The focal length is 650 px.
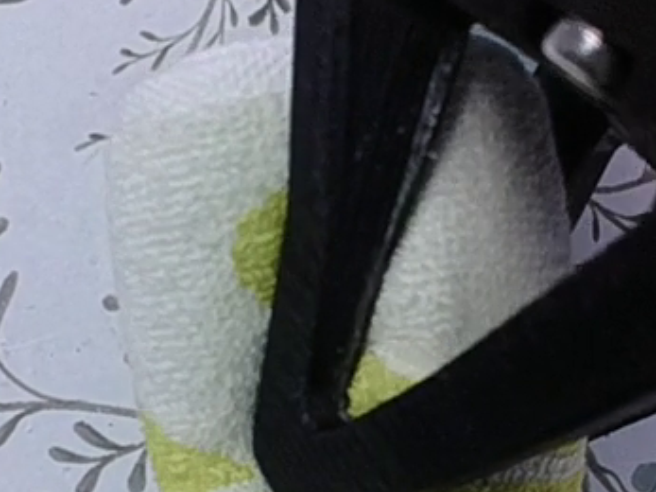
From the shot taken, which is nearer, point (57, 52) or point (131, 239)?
point (131, 239)

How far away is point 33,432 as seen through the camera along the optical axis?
98 millimetres

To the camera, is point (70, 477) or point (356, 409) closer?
point (356, 409)

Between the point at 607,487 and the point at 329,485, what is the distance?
2.80 inches

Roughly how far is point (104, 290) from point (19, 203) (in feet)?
0.074

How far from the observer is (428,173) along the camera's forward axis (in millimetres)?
70

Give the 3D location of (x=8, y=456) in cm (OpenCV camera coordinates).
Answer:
(-5.5, 3.4, 9.6)

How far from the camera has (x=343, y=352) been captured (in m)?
0.071

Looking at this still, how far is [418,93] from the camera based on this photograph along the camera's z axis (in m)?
0.066

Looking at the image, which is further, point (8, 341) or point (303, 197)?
point (8, 341)

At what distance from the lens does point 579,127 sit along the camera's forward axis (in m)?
0.090

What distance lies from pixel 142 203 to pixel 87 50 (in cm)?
5.0

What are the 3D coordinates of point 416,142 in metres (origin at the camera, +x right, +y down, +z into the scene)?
(0.009, -0.011, 0.068)

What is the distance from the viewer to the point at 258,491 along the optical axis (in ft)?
0.239

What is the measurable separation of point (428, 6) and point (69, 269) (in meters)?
0.074

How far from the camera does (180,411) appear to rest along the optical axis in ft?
0.249

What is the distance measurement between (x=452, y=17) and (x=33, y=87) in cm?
8.1

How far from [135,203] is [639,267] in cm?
6.1

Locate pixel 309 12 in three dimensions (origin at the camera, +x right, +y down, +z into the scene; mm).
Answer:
(-2, -25, 66)

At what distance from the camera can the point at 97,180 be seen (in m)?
0.108

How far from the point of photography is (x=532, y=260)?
7.4 centimetres
